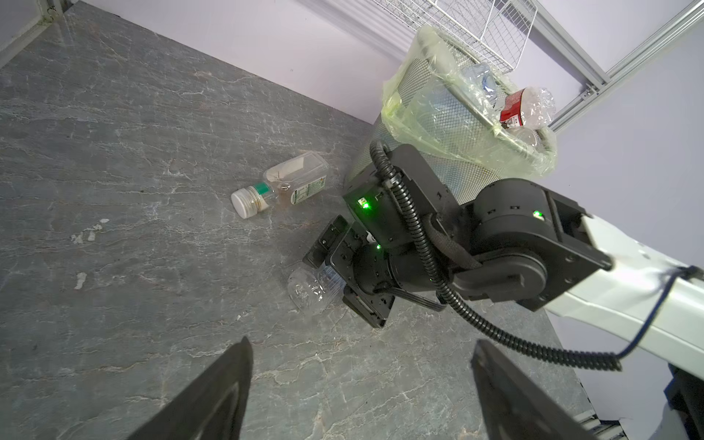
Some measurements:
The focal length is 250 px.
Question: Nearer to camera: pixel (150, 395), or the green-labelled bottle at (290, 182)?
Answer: pixel (150, 395)

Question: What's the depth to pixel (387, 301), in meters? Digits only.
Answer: 0.299

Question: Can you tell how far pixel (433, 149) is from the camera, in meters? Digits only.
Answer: 0.328

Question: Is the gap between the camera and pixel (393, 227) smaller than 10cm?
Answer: no

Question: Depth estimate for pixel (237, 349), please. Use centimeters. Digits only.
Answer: 8.6

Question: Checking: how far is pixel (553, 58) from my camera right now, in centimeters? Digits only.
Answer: 64.4

